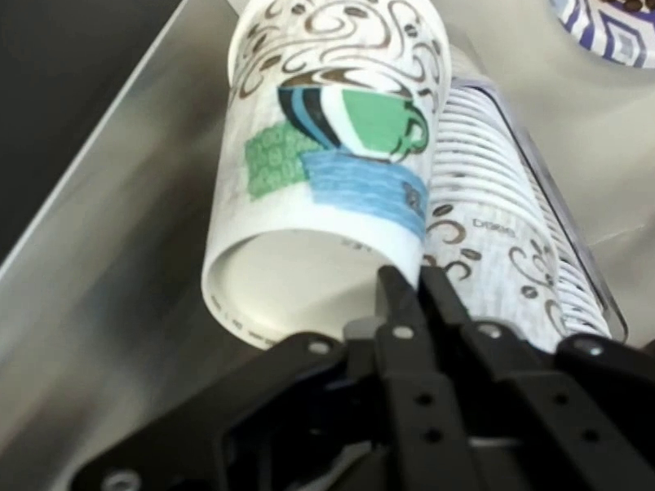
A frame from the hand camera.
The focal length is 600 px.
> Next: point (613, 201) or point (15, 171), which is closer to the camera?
point (15, 171)
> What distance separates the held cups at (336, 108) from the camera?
approx. 0.17 m
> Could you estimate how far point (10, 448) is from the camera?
approx. 0.14 m
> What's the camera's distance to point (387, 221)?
approx. 0.16 m
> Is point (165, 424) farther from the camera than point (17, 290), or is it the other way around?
point (17, 290)
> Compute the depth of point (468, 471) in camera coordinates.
approx. 0.08 m
